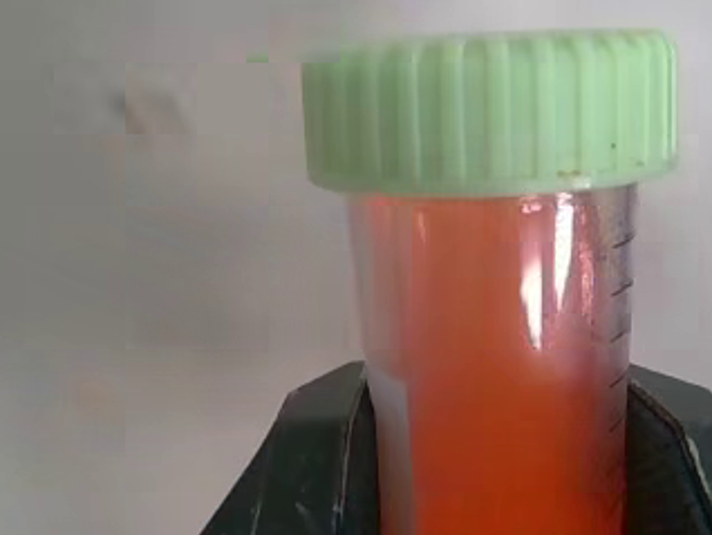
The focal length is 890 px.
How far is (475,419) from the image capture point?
75 millimetres

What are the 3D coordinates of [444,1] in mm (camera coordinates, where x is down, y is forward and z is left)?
(-39, 130, -13)

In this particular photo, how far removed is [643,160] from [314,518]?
0.039 metres

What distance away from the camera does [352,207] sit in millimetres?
82

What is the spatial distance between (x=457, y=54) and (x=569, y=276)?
0.81 inches

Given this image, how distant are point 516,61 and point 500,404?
0.028 meters

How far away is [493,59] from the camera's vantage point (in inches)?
2.67

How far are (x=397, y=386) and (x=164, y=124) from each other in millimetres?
66

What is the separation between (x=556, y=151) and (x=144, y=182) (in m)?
0.075

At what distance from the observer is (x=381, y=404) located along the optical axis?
0.271 ft

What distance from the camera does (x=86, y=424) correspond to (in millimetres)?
124

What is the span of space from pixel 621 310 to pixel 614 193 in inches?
0.43

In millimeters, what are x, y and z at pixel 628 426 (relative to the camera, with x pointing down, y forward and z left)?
(15, 81, -26)

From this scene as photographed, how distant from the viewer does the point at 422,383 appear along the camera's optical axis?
77mm

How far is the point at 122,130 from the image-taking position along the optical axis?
13.0 cm

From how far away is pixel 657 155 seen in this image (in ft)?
0.238

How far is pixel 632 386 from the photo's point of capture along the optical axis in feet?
0.274

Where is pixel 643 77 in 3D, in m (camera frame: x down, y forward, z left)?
(-0.015, 0.071, -0.023)
